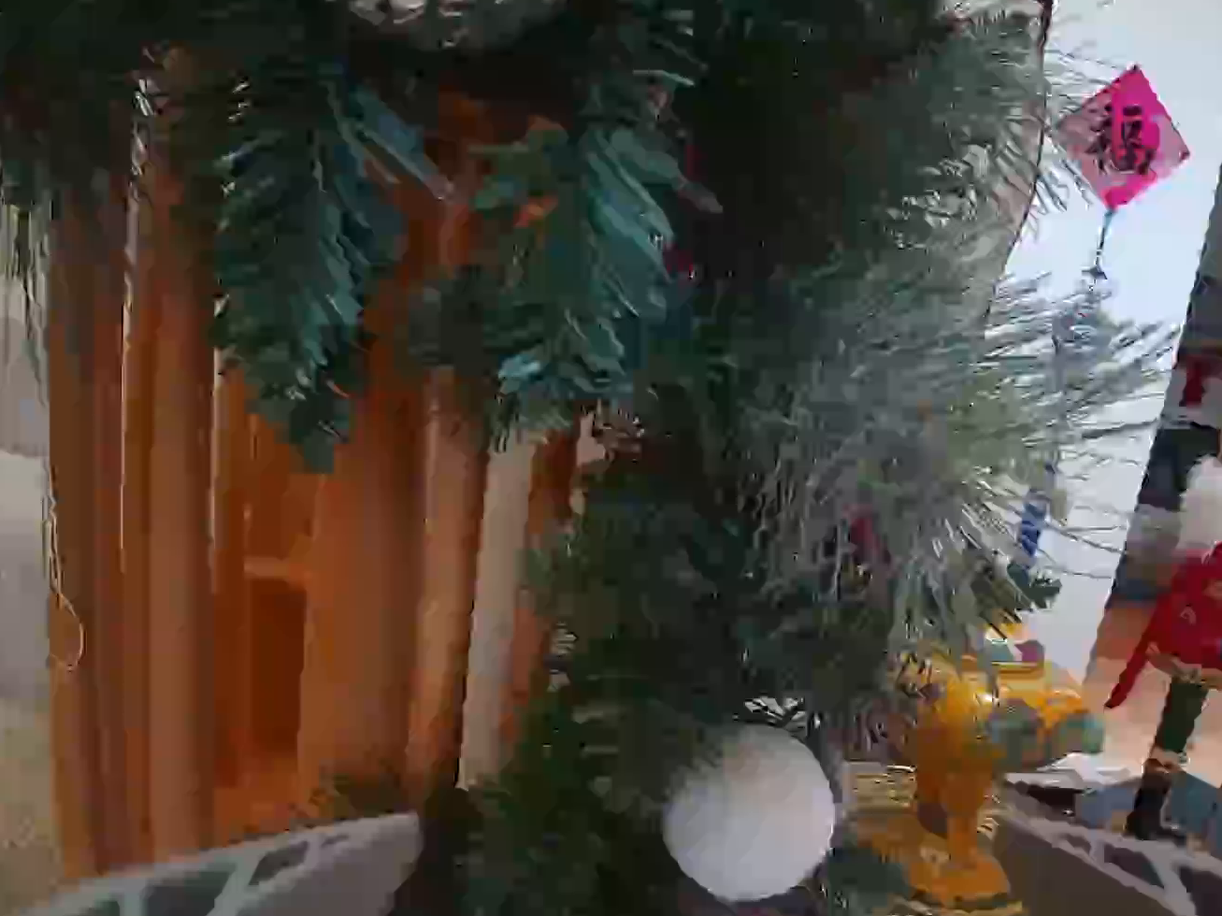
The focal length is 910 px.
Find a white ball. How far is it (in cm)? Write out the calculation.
Pixel: (748, 812)
Opposite edges: (691, 877), (814, 755)
Apparent span = sqrt((814 - 691)**2 + (877 - 755)**2) = 173 px
Actual span ~ 6.7 cm
Depth = focal length * actual span / apparent span = 910 * 6.7 / 173 = 35.2 cm
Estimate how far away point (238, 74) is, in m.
0.20
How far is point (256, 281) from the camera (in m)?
0.21
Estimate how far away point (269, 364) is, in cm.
21.7
